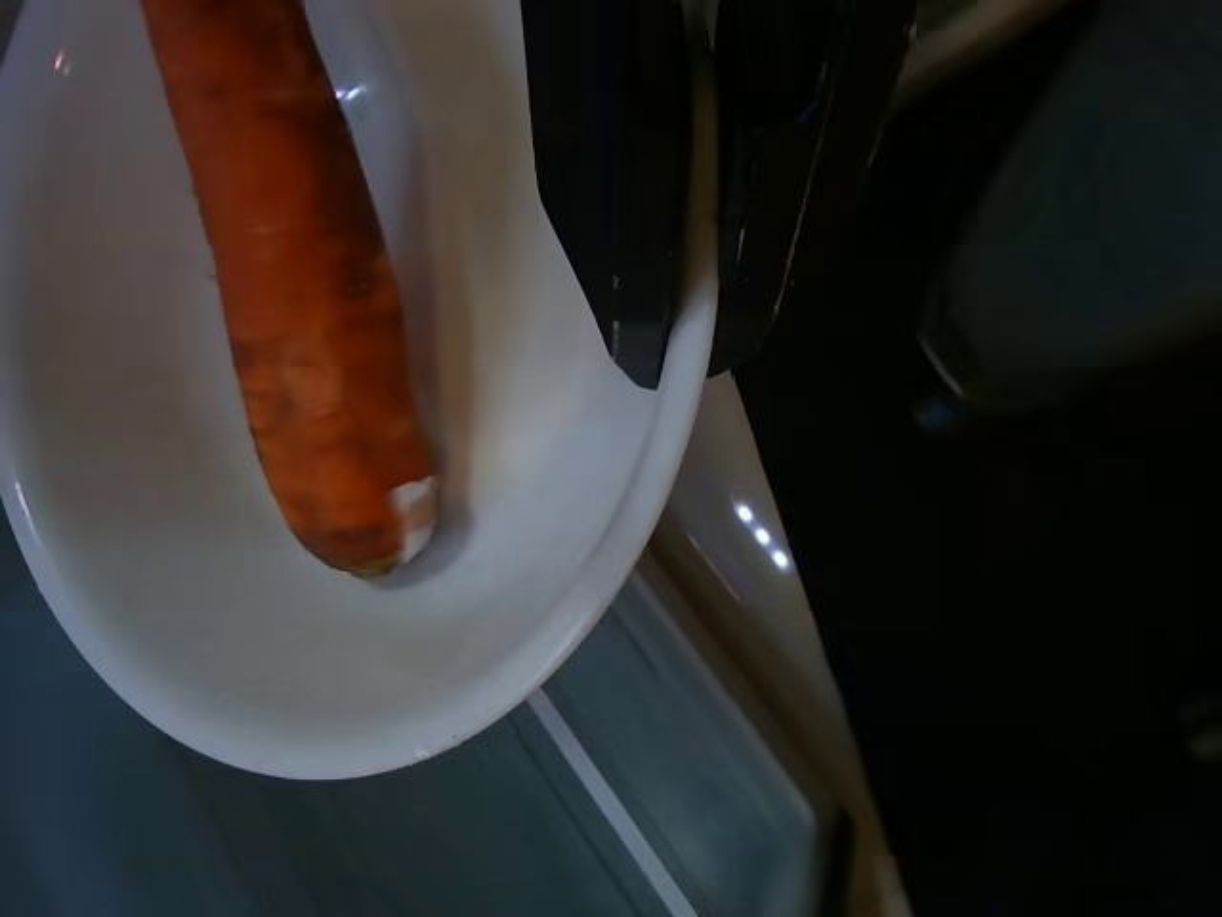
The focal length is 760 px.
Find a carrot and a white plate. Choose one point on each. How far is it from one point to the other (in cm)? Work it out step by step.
Carrot: at (287, 205), depth ≈ 12.3 cm
White plate: at (291, 669), depth ≈ 13.7 cm
Gap across the image ≈ 7.9 cm
Depth gap = 13.7 - 12.3 = 1.4 cm
Distance = √(gap across the image² + depth gap²) = √(7.9² + 1.4²) = 8.0 cm
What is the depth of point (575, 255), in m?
0.075
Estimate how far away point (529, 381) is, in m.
0.139
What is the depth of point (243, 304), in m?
0.126
